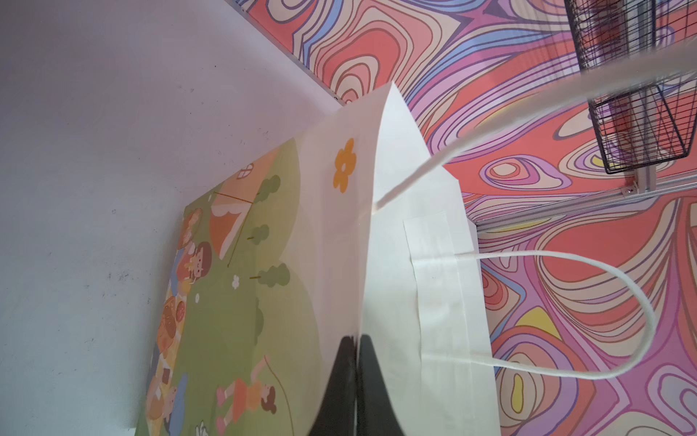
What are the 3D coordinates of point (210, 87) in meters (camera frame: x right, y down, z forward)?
(-0.202, -0.170, 0.349)

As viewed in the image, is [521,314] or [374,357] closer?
[374,357]

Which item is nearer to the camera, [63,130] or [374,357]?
[374,357]

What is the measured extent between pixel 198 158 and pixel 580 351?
98.6 centimetres

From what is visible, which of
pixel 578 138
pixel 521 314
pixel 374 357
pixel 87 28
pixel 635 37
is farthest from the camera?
pixel 521 314

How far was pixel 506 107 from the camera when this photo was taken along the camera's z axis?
561 millimetres

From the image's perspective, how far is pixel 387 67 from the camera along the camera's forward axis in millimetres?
510

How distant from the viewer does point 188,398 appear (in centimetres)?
16.9

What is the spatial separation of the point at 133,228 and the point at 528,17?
64.5 centimetres

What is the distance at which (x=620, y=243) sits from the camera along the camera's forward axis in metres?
0.69

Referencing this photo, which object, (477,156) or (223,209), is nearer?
(223,209)

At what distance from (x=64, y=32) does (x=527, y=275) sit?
3.682ft

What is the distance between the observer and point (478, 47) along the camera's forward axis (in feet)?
1.52

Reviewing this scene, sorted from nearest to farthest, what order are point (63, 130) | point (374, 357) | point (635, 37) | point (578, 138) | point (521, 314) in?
point (374, 357)
point (63, 130)
point (635, 37)
point (578, 138)
point (521, 314)

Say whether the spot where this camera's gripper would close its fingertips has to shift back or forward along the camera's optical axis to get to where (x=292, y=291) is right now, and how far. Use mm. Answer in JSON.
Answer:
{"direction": "forward", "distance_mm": 33}

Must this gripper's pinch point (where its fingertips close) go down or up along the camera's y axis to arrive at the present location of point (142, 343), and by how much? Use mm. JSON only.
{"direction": "down", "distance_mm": 68}

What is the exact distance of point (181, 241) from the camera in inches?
10.17

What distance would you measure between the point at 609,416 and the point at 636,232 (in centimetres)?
44.9

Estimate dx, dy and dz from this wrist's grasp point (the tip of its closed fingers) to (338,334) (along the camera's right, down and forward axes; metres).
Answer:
(-0.004, -0.005, 0.007)

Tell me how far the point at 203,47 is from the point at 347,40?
255 mm

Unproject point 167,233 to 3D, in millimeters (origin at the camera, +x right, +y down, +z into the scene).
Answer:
(-207, 20, 274)

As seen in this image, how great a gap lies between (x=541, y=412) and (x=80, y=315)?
994 mm

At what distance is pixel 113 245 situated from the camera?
24.2cm

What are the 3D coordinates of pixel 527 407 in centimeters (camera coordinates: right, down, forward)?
(50.7, 51.9, 70.0)

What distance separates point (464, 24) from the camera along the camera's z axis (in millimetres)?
434

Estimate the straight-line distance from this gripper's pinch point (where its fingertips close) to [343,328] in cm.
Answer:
1.0

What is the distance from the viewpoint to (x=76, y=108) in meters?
0.25
